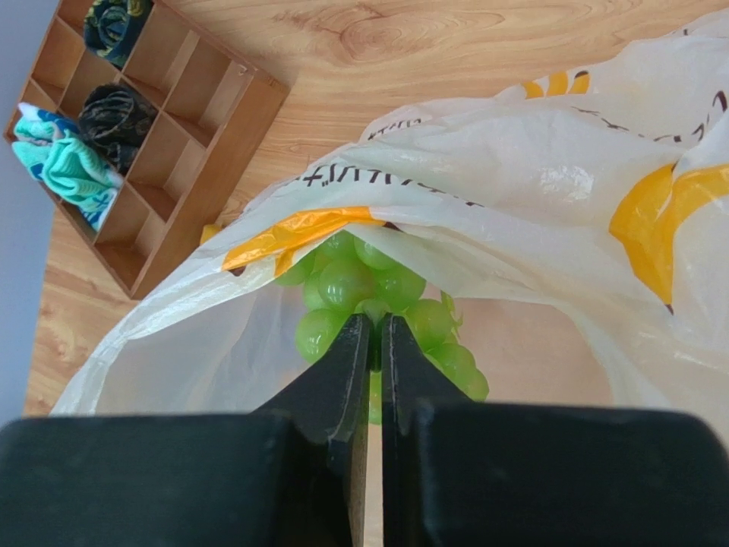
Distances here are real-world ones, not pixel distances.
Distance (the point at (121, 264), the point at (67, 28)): 11.6 in
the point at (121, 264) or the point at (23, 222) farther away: The point at (23, 222)
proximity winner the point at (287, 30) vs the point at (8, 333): The point at (287, 30)
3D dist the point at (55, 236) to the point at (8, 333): 5.9 in
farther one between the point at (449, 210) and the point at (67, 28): The point at (67, 28)
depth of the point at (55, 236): 25.8 in
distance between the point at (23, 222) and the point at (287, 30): 17.4 in
